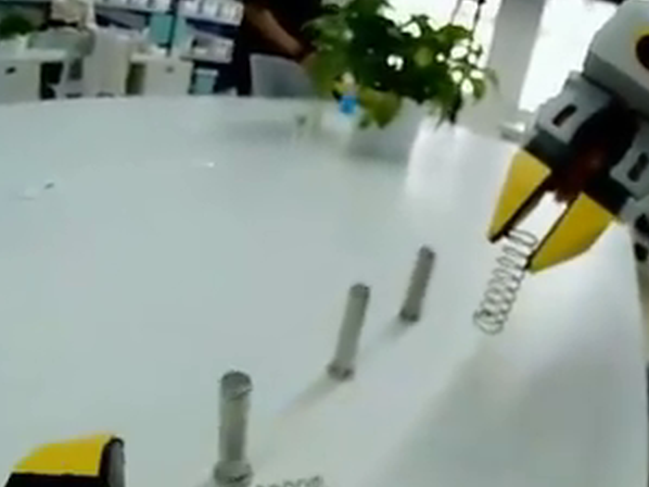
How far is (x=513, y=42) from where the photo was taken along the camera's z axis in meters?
4.466

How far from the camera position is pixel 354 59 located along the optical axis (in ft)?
2.769

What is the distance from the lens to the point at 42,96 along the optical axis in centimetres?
233.9

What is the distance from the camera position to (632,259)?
598mm

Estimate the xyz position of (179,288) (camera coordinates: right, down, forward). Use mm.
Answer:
(-109, 33, 330)

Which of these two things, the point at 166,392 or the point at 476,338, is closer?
the point at 166,392

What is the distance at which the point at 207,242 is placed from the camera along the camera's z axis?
0.408m

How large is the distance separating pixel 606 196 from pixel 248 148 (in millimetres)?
651

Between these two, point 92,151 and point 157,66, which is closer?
point 92,151

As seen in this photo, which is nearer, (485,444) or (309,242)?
(485,444)

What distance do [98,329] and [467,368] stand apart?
0.799 ft

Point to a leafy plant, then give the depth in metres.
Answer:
(398, 55), 0.813 metres

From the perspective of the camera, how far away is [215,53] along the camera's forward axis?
4.512 meters

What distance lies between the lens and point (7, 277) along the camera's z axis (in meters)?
0.287

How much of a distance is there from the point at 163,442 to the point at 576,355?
1.008 feet

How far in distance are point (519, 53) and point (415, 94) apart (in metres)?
4.495

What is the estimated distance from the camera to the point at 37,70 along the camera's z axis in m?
2.182

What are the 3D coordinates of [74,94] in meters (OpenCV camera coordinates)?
(-1.558, -0.877, 2.418)
